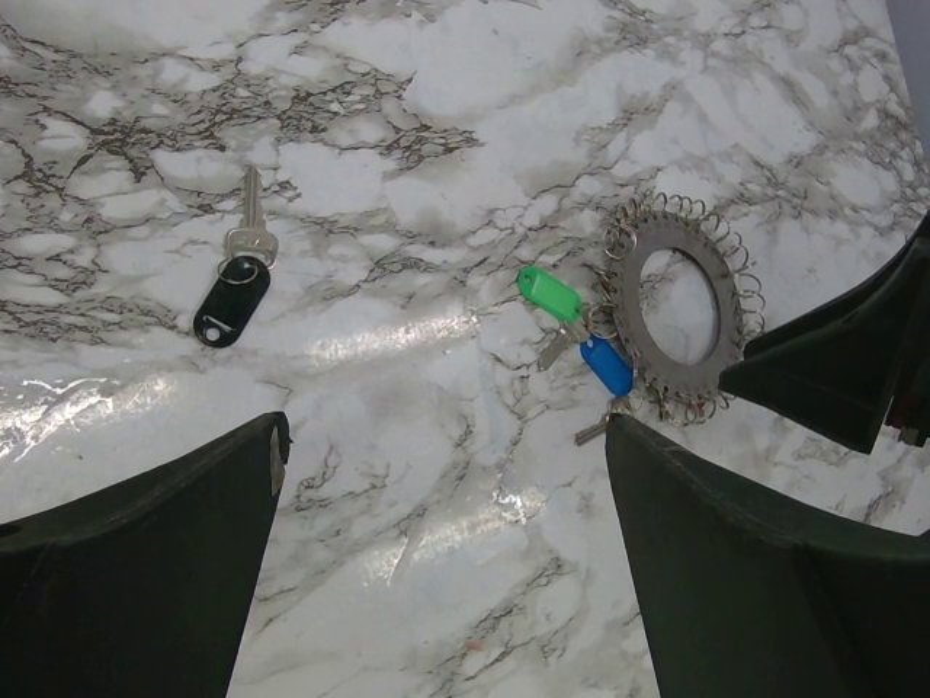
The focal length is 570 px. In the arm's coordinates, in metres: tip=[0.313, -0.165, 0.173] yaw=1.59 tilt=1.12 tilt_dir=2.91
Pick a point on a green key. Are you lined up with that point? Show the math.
Green key: at (541, 287)
Spot straight below the gripper: (318, 445)
Offset right in the image ≈ 0.132 m
Offset up in the image ≈ 0.099 m
Image right, in the arm's axes = (cos(yaw), sin(yaw)) = (cos(1.59), sin(1.59)) = (-0.019, 1.000)
Image up, in the arm's axes = (-sin(yaw), cos(yaw)) = (-1.000, -0.019)
Move = offset right · image right + offset up · image up = 0.132 · (-0.019, 1.000) + 0.099 · (-1.000, -0.019) = (-0.102, 0.130) m
New position = tip + move = (0.313, -0.165) + (-0.102, 0.130) = (0.211, -0.035) m
Distance to move = √((-0.102)² + 0.130²) = 0.165 m
Lined up (within 0.02 m)? 0.165 ≥ 0.02, so no
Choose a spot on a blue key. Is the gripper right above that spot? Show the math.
Blue key: at (599, 352)
Spot straight below the gripper: (318, 445)
Offset right in the image ≈ 0.176 m
Offset up in the image ≈ 0.062 m
Image right, in the arm's axes = (cos(yaw), sin(yaw)) = (cos(1.59), sin(1.59)) = (-0.019, 1.000)
Image up, in the arm's axes = (-sin(yaw), cos(yaw)) = (-1.000, -0.019)
Move = offset right · image right + offset up · image up = 0.176 · (-0.019, 1.000) + 0.062 · (-1.000, -0.019) = (-0.065, 0.175) m
New position = tip + move = (0.313, -0.165) + (-0.065, 0.175) = (0.248, 0.010) m
Distance to move = √((-0.065)² + 0.175²) = 0.187 m
Lined up (within 0.02 m)? 0.187 ≥ 0.02, so no
